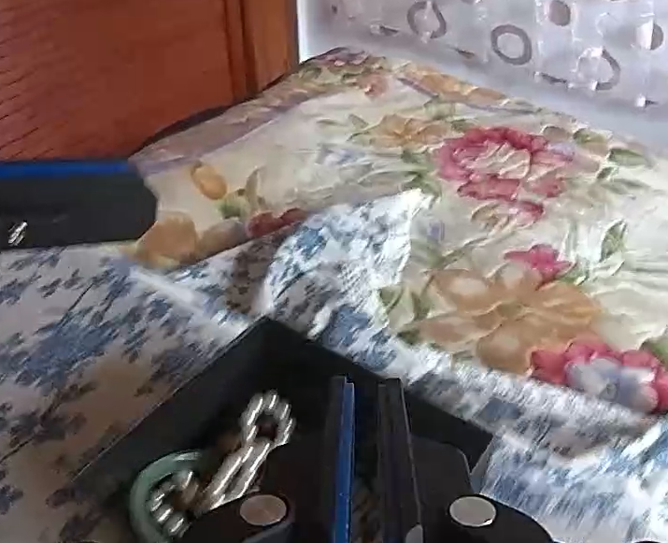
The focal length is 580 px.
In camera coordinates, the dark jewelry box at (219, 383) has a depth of 269mm.
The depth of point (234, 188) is 962mm.
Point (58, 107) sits 952mm from the camera.
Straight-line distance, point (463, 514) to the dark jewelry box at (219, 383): 205mm.
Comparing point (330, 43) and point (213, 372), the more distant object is point (330, 43).
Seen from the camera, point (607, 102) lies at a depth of 1773mm.
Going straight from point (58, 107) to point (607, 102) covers 1697mm.
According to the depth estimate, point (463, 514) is 79mm from the camera.
